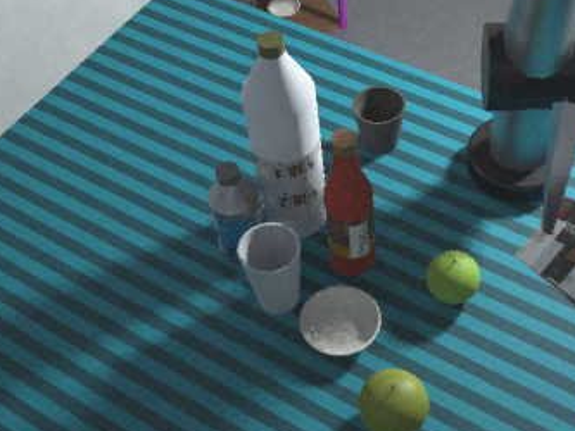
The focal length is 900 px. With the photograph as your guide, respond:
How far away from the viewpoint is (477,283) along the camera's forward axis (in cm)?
110.4

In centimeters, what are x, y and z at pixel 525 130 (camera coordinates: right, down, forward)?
(30.6, -11.0, 115.2)

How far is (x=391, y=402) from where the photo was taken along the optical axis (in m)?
0.981

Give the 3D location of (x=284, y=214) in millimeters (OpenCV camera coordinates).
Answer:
(-4, -1, 1186)

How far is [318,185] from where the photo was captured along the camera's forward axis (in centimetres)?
116.8

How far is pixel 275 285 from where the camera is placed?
108.6 cm

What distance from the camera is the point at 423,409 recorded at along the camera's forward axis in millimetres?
992

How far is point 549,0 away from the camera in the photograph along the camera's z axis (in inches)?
37.23

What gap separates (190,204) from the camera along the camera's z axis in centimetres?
128.2

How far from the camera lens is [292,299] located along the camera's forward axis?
3.720 feet

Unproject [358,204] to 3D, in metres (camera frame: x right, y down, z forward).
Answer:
(0.084, -0.013, 1.067)

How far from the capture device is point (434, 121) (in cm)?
133.4
